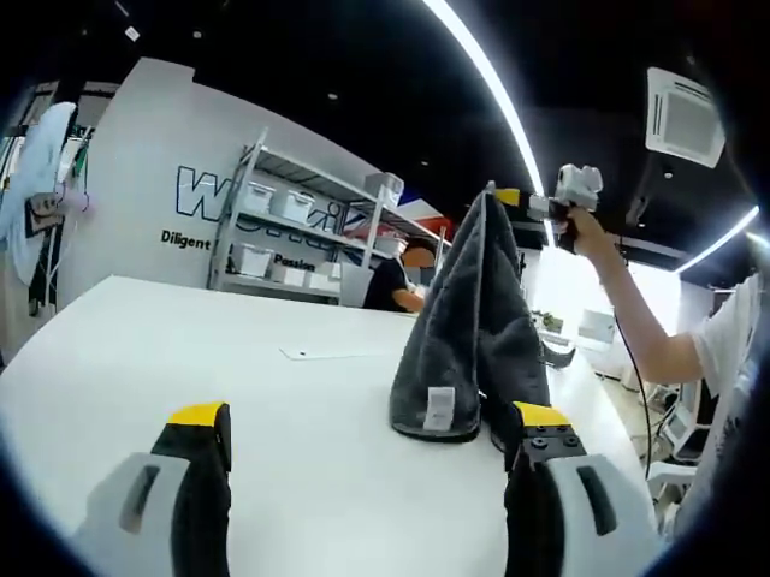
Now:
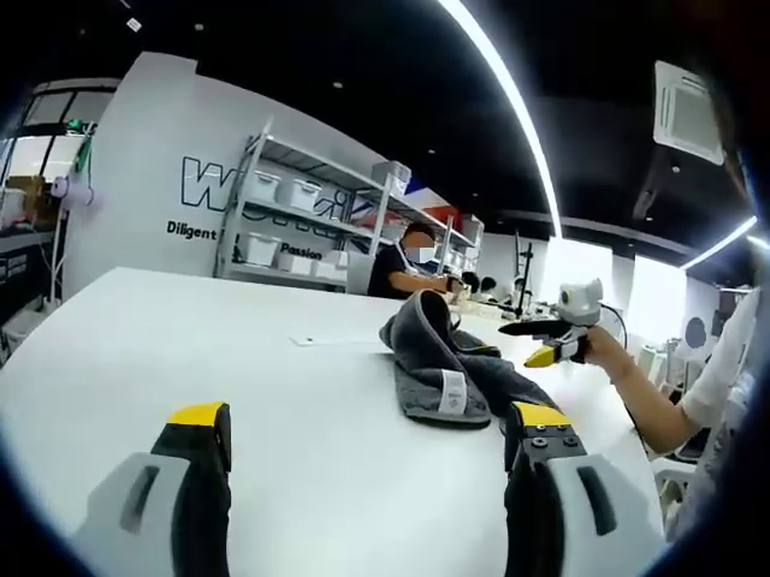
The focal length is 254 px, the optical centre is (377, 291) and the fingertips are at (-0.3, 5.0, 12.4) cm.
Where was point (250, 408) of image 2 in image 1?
[245, 418]
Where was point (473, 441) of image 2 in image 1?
[461, 453]
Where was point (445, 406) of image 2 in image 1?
[430, 424]
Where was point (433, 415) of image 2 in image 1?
[419, 431]
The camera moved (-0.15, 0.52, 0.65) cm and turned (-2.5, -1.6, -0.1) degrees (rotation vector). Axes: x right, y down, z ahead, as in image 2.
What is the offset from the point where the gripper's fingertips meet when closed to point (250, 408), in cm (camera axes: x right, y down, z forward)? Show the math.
Same point in image 1: (245, 418)
Lens distortion: too large to triangulate
Depth ≈ 19.8 cm
Right of the camera ≈ -11.9 cm
Down from the camera ≈ 11.0 cm
From the fingertips = (right, down, depth) − fingertips = (-11.9, 11.0, 19.8) − (-0.3, 5.0, 12.4) = (-11.6, 6.0, 7.4) cm
If I closed now, would that point be between the fingertips? no
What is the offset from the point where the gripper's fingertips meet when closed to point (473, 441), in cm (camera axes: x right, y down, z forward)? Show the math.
Same point in image 1: (461, 453)
Lens distortion: too large to triangulate
Depth ≈ 21.1 cm
Right of the camera ≈ 9.7 cm
Down from the camera ≈ 15.3 cm
From the fingertips = (right, down, depth) − fingertips = (9.7, 15.3, 21.1) − (-0.3, 5.0, 12.4) = (10.0, 10.3, 8.7) cm
If I closed now, would that point be between the fingertips? no
